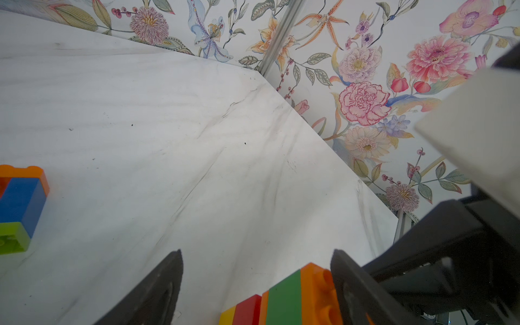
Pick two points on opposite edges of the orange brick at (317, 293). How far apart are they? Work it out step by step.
Real size ≈ 1.7 cm
Opposite edges: (301, 294), (335, 293)
Size in pixels = √((335 - 301)² + (294 - 293)²) = 34 px
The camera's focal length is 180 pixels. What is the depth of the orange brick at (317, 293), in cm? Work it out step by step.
Depth = focal length × real size / size in pixels = 180 × 1.7 / 34 = 9.0 cm
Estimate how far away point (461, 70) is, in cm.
46.2
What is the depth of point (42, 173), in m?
0.17
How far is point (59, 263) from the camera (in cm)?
15.4
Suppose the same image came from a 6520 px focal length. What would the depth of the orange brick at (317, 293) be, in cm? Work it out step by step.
Depth = focal length × real size / size in pixels = 6520 × 1.7 / 34 = 326.0 cm
